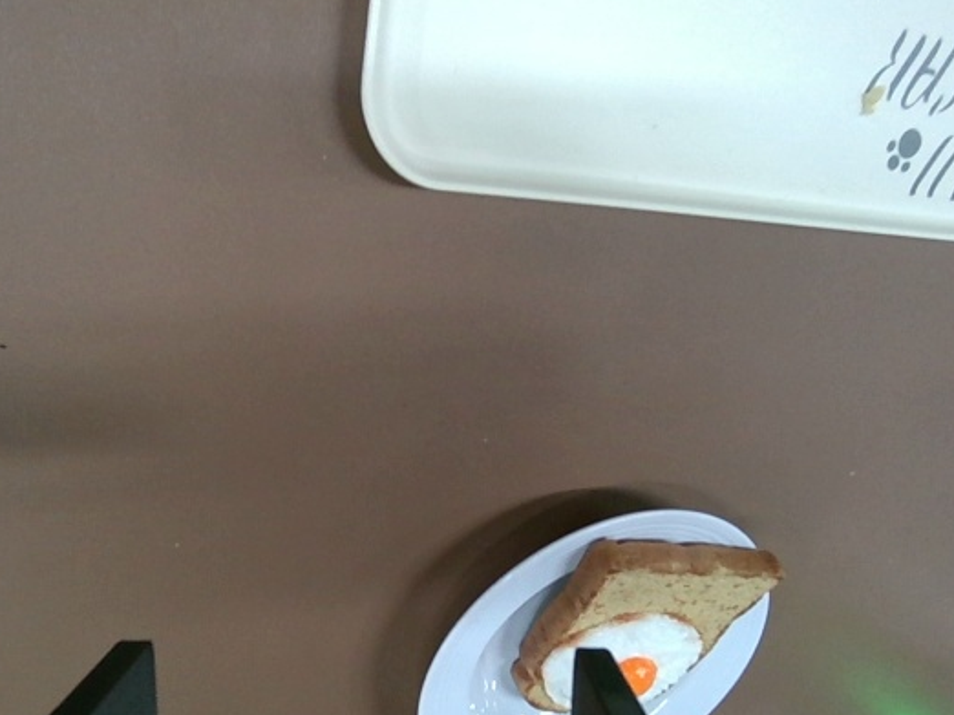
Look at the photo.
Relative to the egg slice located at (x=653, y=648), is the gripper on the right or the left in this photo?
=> left
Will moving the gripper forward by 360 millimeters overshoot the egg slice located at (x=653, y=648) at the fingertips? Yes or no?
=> Yes
